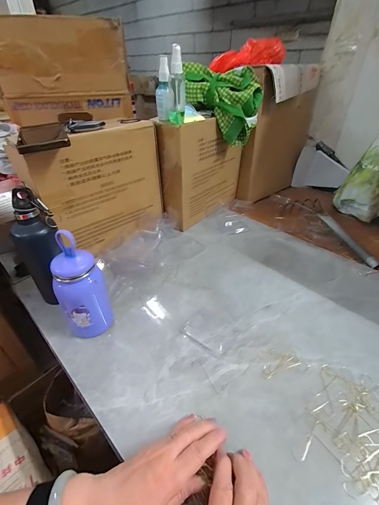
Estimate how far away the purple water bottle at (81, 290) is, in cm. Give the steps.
Edges: (63, 229), (93, 337)
Actual span ≈ 17.9 cm
Span in pixels = √((93 − 63)² + (337 − 229)²) = 112 px
Focal length ≈ 250 px
Depth = focal length × actual span / span in pixels = 250 × 17.9 / 112 = 40.0 cm
